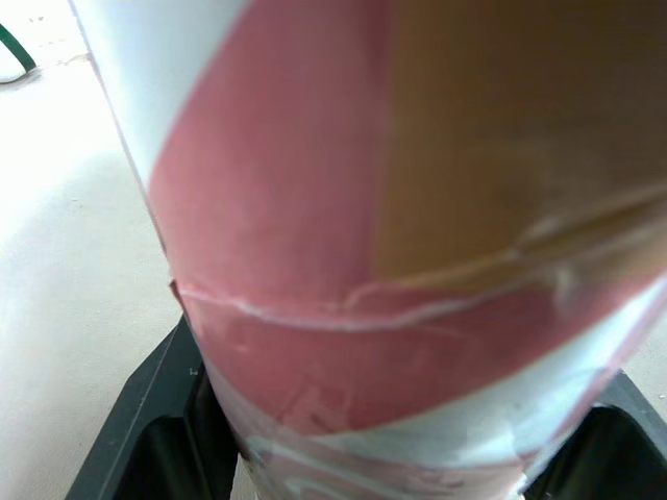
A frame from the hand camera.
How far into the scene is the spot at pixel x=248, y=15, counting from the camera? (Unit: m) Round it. Maybe 0.05 metres.
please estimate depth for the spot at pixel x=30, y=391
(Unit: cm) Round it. That's 10 centimetres.
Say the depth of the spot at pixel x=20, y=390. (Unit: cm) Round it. 10 centimetres, roughly.
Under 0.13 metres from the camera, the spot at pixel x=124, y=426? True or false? true
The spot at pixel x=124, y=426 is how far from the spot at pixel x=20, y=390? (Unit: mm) Roughly 68 millimetres.
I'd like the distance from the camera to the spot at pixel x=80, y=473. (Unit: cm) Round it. The spot at pixel x=80, y=473 sits about 6 centimetres away.
